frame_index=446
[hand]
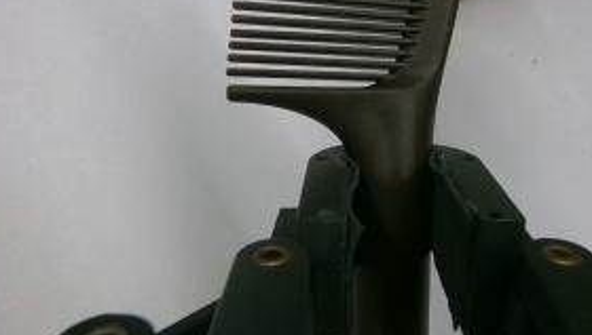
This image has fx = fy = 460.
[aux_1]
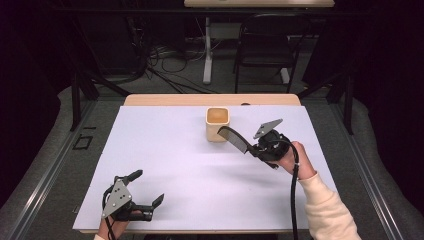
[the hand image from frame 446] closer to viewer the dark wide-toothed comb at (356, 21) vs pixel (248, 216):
dark wide-toothed comb at (356, 21)
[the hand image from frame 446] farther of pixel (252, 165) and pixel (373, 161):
pixel (252, 165)
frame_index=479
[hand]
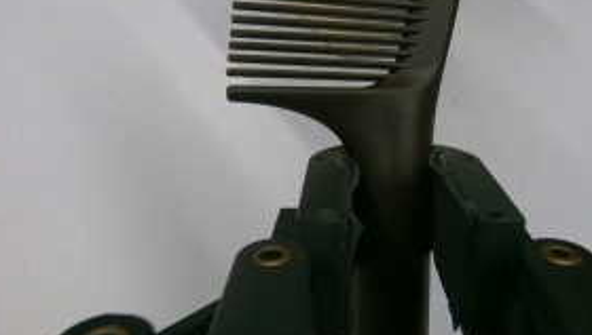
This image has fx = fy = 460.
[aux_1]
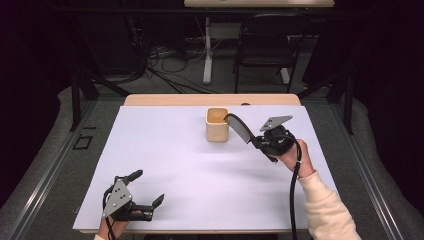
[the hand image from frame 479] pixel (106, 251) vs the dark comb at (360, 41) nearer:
dark comb at (360, 41)
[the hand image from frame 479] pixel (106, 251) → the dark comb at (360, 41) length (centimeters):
16
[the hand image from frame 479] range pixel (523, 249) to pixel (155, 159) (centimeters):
19
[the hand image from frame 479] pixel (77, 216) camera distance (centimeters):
21
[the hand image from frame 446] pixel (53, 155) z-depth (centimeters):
21
